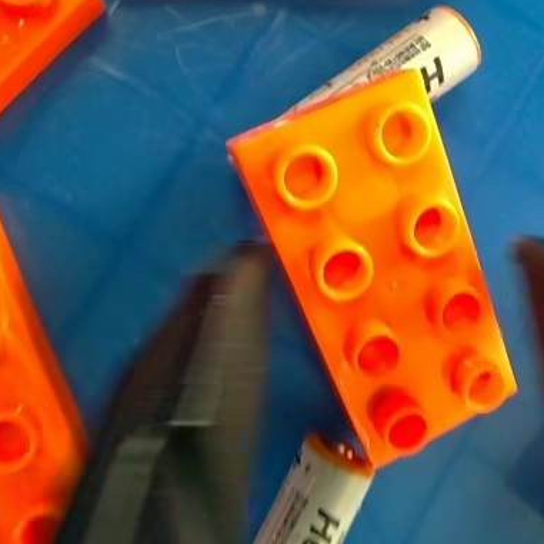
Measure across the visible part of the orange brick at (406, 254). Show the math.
Actual size ~ 3.1 cm
Opposite edges: (300, 303), (469, 227)
Apparent size = sqrt((469 - 300)**2 + (303 - 227)**2) = 185 px
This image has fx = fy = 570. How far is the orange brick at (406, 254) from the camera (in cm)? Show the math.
Distance = focal length * actual size / apparent size = 570 * 3.1 / 185 = 9.6 cm
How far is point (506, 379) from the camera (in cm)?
9.9
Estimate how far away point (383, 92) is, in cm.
9.0
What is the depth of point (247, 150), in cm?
8.7
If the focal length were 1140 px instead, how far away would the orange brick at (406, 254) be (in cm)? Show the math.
Distance = focal length * actual size / apparent size = 1140 * 3.1 / 185 = 19.1 cm
